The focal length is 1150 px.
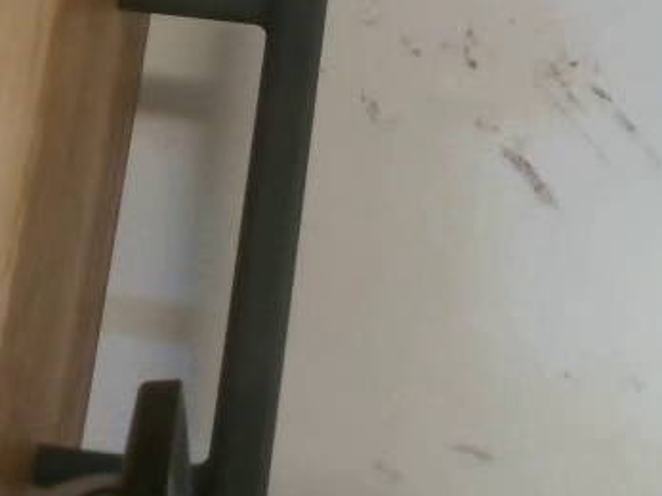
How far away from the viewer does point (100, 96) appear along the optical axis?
295 mm

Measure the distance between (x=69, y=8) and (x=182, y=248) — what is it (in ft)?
0.374

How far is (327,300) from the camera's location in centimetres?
35.0

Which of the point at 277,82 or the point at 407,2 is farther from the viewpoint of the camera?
the point at 407,2

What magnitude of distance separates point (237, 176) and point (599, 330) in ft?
0.386

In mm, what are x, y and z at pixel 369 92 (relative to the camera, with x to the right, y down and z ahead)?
(12, -49, 366)

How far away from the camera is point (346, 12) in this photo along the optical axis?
0.373 m

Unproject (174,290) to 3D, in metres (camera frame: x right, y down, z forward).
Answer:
(-0.048, 0.013, 0.350)

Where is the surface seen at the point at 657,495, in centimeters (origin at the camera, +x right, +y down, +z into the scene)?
(9.1, 6.9, 33.9)

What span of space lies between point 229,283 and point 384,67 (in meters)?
0.085

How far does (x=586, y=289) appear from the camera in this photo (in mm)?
353

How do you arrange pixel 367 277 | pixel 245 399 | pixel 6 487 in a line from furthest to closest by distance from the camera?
pixel 367 277, pixel 245 399, pixel 6 487

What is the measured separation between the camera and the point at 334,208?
357mm

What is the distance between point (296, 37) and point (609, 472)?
0.153 metres

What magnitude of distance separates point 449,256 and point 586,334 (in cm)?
4.5

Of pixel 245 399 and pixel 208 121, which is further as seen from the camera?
pixel 208 121

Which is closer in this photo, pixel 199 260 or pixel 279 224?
pixel 279 224

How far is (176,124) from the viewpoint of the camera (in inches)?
14.26

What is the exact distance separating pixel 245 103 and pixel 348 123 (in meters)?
0.033

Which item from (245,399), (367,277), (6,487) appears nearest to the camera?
(6,487)

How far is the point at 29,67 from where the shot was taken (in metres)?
0.239

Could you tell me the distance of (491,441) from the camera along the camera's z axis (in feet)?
1.121

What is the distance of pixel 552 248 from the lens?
1.166 ft
